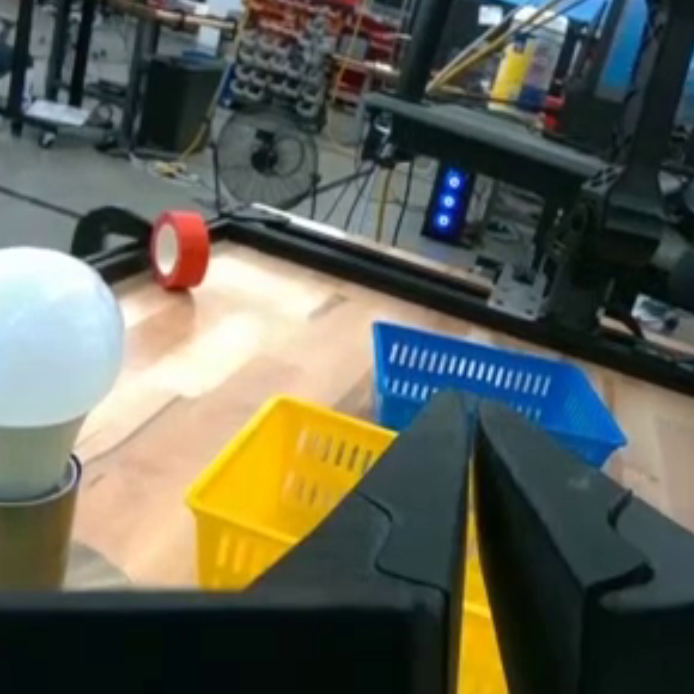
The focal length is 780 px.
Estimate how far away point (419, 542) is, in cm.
6.6
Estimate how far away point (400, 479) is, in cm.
7.9
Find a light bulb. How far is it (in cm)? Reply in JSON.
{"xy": [17, 331], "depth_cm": 20.8}
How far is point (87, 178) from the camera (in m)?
2.997
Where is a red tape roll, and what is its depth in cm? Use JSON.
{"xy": [183, 240], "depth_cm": 61.5}
